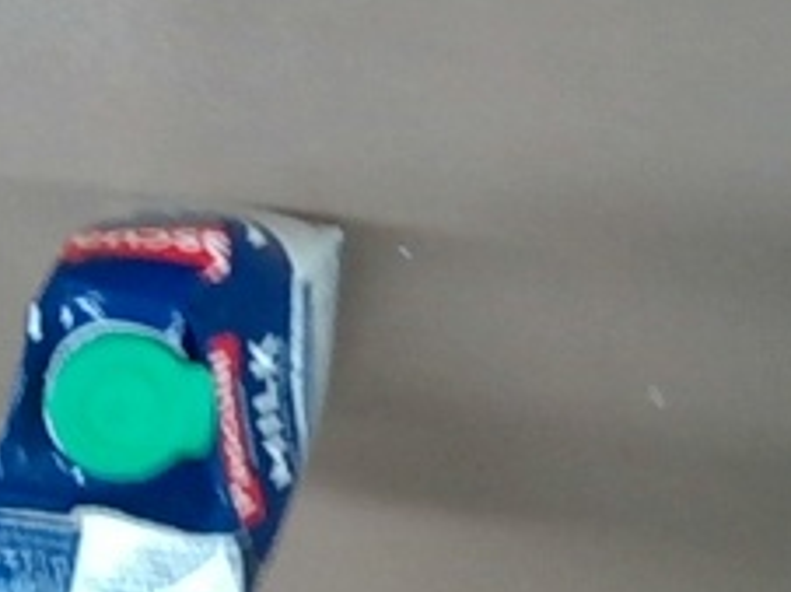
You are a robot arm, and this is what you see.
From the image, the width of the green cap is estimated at 3.6 cm.
